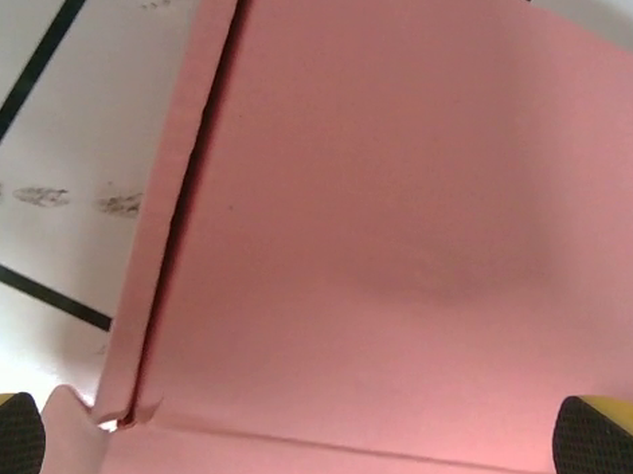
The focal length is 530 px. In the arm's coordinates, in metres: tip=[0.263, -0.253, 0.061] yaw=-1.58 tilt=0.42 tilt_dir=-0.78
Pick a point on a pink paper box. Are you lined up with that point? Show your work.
Pink paper box: at (432, 215)
Where the gripper would land: (273, 379)
Gap right in the image ≈ 0.035 m
Gap up in the image ≈ 0.032 m
Image right, in the arm's axes = (cos(yaw), sin(yaw)) = (cos(-1.58), sin(-1.58)) = (-0.009, -1.000)
Image up, in the arm's axes = (-sin(yaw), cos(yaw)) = (1.000, -0.009)
Move = gap right × image right + gap up × image up = 0.035 × (-0.009, -1.000) + 0.032 × (1.000, -0.009) = (0.032, -0.035) m
Target = tip + move = (0.263, -0.253) + (0.032, -0.035) = (0.295, -0.288) m
Length of the move = √(0.032² + (-0.035)²) = 0.047 m
Lined up (within 0.02 m)? 0.047 ≥ 0.02, so no
